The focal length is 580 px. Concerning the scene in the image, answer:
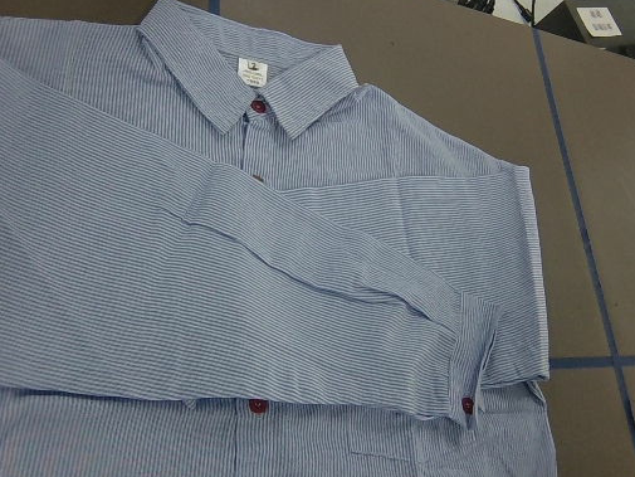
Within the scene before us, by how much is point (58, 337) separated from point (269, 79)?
0.271 meters

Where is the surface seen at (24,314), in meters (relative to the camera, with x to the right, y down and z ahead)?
(-0.175, 0.045, 0.352)

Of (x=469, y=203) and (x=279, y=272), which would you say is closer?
(x=279, y=272)

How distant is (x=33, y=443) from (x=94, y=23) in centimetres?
30.2

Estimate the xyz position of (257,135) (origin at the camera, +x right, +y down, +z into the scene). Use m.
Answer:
(-0.049, -0.084, 0.474)

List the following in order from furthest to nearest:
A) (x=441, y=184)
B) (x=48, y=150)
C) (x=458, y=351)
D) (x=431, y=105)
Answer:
(x=431, y=105) > (x=441, y=184) > (x=458, y=351) > (x=48, y=150)

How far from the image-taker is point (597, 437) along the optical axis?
1.736 ft

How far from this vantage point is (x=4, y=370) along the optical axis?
33.6 cm

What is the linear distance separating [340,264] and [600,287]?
0.308 m

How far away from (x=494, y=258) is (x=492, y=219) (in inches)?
1.60

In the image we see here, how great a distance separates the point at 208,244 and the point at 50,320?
11.3 centimetres

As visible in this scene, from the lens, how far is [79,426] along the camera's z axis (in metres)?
0.349

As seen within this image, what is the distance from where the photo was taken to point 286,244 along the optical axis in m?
0.447

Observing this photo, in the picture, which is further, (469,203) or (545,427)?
(469,203)

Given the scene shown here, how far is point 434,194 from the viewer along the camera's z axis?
0.538m

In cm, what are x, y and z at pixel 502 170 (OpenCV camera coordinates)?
(18.6, -6.9, 58.8)

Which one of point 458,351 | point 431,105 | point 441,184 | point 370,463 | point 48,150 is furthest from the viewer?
point 431,105

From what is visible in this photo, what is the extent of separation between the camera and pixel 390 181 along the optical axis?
520 mm

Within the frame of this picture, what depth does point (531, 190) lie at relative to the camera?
0.580 meters

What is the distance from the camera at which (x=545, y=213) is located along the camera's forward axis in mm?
603

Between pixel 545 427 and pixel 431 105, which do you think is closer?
pixel 545 427

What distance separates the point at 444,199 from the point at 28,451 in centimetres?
38.3

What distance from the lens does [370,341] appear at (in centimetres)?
44.9
